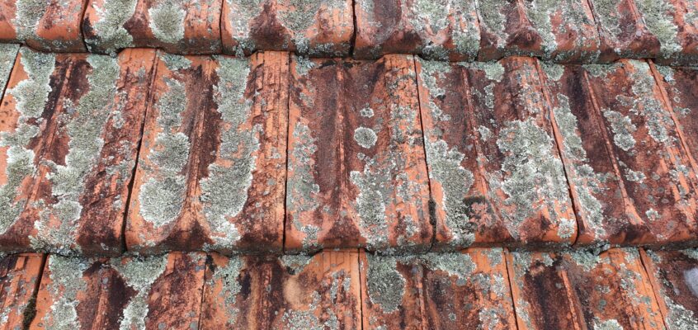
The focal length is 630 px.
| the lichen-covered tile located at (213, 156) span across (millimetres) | 213 |
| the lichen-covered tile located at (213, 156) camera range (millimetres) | 935 |
